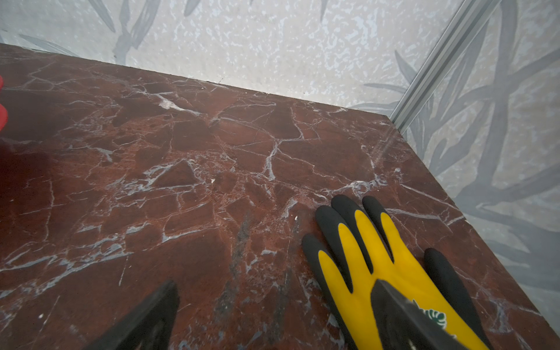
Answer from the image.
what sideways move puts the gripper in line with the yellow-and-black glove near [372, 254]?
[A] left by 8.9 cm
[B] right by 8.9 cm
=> [B]
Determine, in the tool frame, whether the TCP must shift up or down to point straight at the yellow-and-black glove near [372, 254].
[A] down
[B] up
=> [A]
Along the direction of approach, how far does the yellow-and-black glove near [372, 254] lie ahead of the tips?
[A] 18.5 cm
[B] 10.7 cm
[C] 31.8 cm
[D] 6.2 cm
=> [D]
